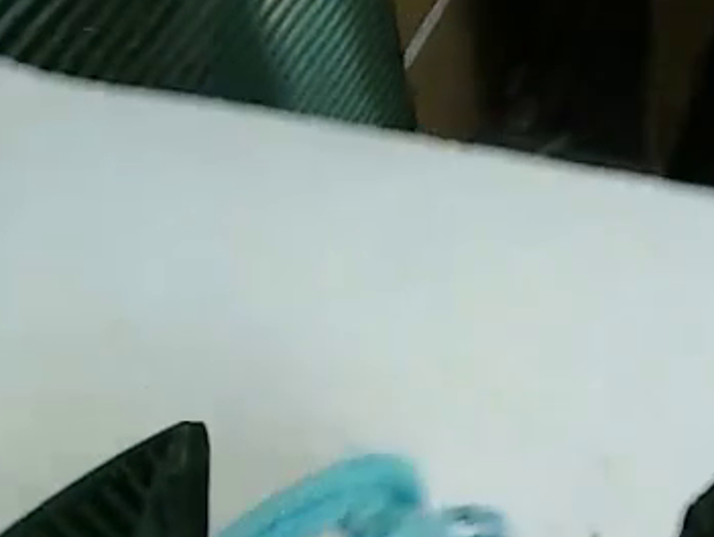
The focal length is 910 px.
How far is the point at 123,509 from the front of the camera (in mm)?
110

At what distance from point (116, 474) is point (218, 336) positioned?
34.9 cm

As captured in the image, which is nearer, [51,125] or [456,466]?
[456,466]

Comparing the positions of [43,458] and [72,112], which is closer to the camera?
[43,458]

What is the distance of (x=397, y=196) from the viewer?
1.641 feet

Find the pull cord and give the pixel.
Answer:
(477, 535)

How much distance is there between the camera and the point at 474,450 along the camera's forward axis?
0.40 metres

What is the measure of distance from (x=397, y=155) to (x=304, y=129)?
2.54 inches

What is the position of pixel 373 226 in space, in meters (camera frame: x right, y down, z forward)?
(0.008, -0.022, 0.490)

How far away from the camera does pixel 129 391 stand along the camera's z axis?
453 millimetres

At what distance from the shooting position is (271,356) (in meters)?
0.45

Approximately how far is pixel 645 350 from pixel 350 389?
0.427ft

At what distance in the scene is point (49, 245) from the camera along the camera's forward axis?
0.53 m

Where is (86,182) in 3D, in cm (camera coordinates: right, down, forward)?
(-16.8, -5.4, 56.1)

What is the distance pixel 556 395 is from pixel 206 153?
0.860 feet

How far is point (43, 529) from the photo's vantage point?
104 millimetres

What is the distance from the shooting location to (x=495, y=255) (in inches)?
18.21
